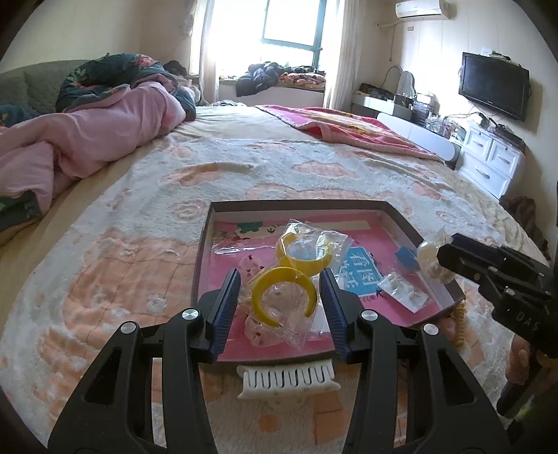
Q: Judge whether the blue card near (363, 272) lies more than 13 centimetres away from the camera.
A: yes
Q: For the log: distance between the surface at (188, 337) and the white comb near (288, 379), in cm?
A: 9.8 centimetres
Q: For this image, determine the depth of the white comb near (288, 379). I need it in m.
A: 0.123 metres
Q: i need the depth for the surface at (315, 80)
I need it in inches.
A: 93.7 inches
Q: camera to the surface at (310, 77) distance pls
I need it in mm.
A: 2369 millimetres
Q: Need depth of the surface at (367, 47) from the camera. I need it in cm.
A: 205.8 centimetres
